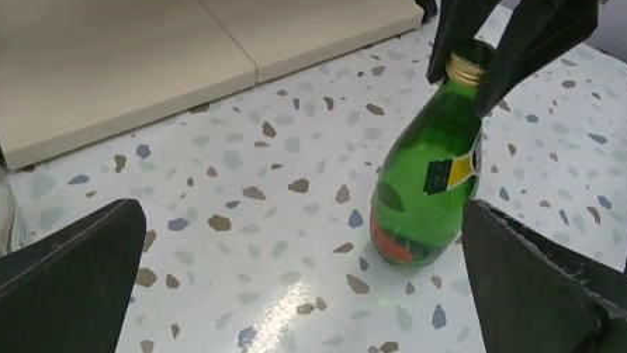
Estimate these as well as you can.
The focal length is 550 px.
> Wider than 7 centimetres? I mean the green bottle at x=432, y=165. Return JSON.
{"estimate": false}
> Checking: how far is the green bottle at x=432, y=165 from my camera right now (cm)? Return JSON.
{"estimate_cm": 34}
